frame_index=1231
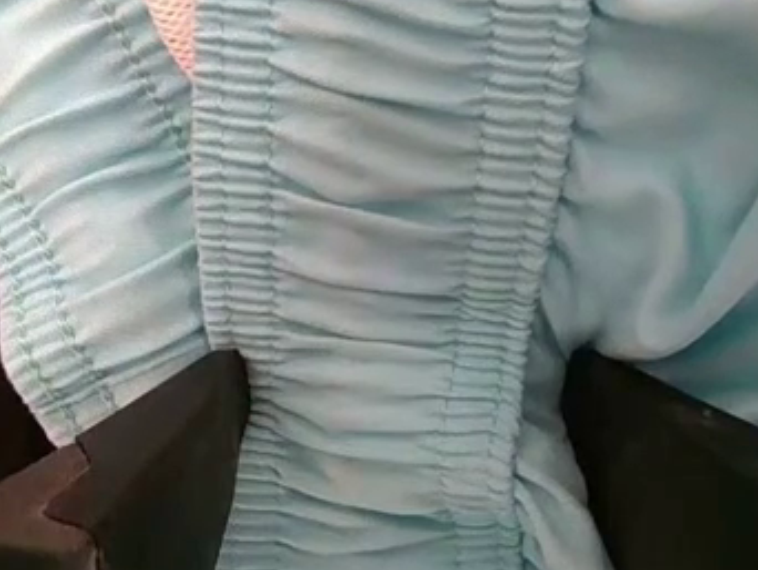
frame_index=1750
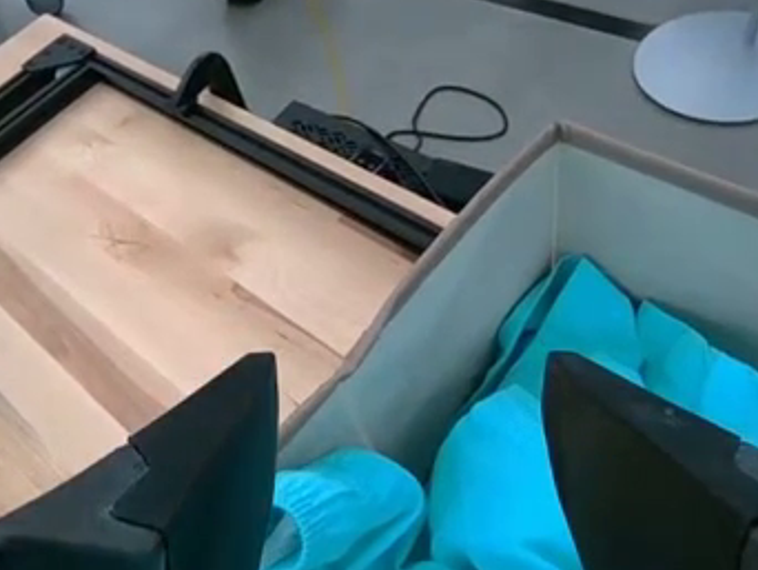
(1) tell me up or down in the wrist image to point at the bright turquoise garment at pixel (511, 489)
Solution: Down
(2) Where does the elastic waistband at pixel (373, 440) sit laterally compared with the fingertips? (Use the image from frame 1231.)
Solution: 0.5 centimetres to the left
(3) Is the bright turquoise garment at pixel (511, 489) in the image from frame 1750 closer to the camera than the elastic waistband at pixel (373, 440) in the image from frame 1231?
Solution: Nope
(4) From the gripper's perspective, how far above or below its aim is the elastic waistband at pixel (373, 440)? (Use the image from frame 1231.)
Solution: 0.2 centimetres down
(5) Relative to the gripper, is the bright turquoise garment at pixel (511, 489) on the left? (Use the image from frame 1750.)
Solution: Nope
